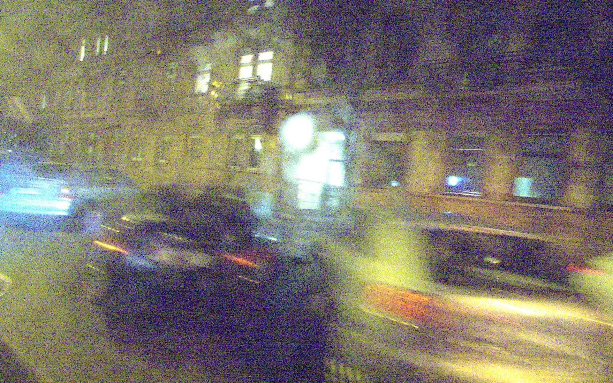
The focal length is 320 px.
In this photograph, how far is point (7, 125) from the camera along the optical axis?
24.0 metres

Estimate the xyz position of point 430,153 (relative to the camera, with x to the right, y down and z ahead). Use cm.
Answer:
(412, -152, 1061)

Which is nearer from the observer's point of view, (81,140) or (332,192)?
(332,192)

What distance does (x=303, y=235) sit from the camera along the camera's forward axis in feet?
30.4

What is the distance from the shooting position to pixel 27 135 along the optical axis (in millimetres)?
24814

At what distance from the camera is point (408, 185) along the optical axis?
11.0 metres

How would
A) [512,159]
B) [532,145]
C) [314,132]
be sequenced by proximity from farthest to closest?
[314,132] → [532,145] → [512,159]

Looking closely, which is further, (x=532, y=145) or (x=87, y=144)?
(x=87, y=144)

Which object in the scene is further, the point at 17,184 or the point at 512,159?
the point at 512,159

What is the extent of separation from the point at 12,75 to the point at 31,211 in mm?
37697

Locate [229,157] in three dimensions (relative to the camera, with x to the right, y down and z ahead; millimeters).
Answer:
(-3915, -2039, 15707)

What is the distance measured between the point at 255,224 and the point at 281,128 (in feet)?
37.6

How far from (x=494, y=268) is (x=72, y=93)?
31456 mm

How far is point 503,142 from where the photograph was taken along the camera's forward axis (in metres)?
9.44

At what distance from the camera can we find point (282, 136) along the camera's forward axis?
45.5 ft

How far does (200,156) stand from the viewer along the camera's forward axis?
19839 millimetres

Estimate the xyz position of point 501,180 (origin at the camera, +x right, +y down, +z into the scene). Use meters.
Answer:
(5.84, -0.57, 9.48)

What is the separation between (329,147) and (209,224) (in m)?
13.6

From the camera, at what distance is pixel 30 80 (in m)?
27.6

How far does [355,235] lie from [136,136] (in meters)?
21.5

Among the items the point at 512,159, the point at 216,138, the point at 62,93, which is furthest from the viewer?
the point at 62,93

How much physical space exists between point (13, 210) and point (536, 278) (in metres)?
8.76

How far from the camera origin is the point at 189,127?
17530mm
